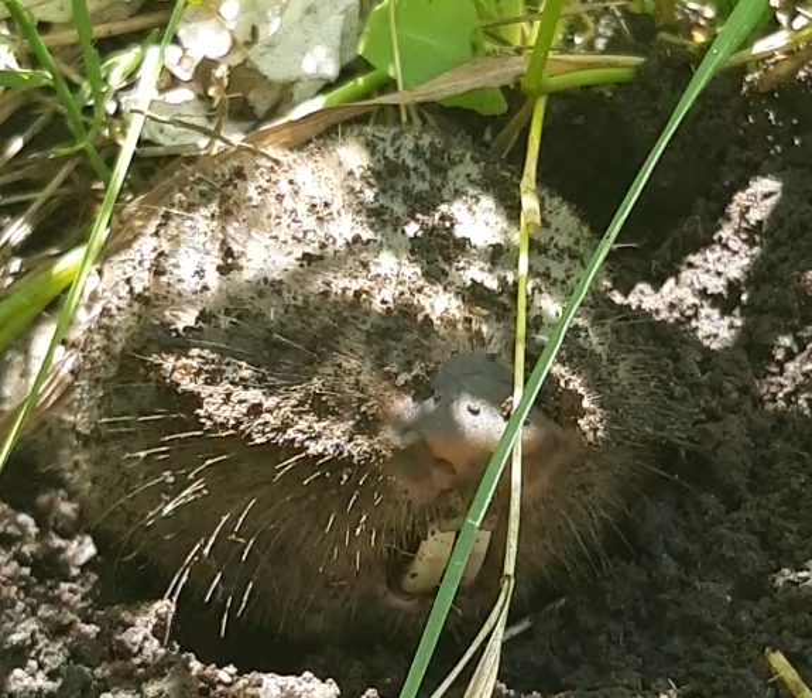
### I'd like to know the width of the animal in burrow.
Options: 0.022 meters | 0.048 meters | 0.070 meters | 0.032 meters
0.070 meters

